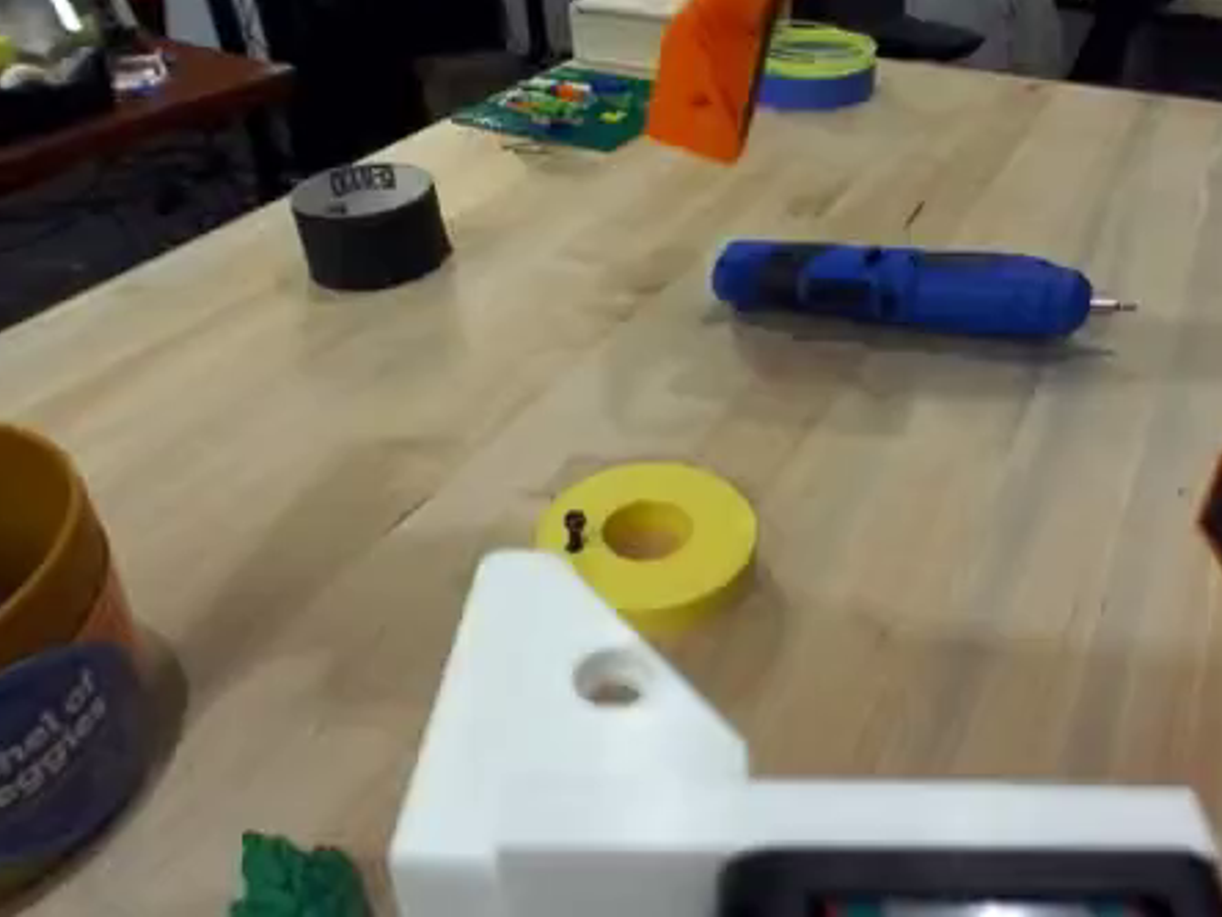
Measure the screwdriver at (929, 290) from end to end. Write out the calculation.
Actual size ≈ 23.7 cm
Opposite edges: (713, 276), (1133, 304)
Size in the image = √((1133 − 713)² + (304 − 276)²) = 421 px
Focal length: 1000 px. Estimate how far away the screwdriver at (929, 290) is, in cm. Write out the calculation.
Depth = focal length × actual size ÷ size in the image = 1000 × 23.7 ÷ 421 = 56.3 cm
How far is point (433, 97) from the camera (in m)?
2.48
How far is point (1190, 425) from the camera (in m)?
0.49
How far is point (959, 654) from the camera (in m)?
0.37
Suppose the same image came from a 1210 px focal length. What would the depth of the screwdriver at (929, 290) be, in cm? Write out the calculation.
Depth = focal length × actual size ÷ size in the image = 1210 × 23.7 ÷ 421 = 68.1 cm
